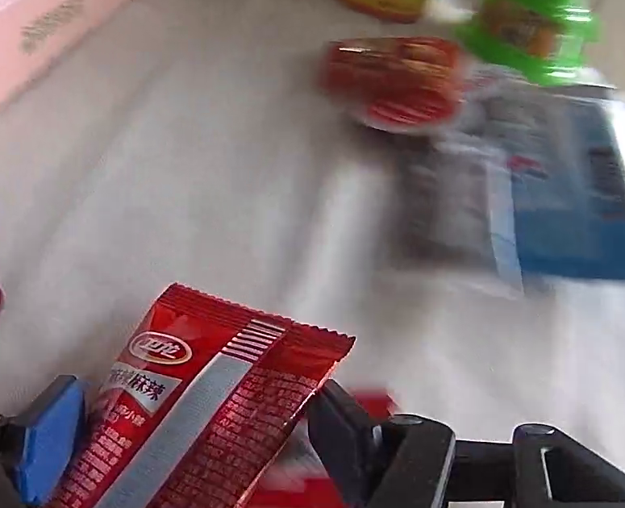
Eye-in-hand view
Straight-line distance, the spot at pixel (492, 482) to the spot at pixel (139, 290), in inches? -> About 5.7in.
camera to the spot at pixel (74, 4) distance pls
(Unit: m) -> About 0.269m.
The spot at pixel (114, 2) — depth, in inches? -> About 12.3in.
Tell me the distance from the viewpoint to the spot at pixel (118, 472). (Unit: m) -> About 0.119m.
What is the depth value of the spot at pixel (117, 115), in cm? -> About 25.8cm.
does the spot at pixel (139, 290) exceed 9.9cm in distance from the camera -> Yes.
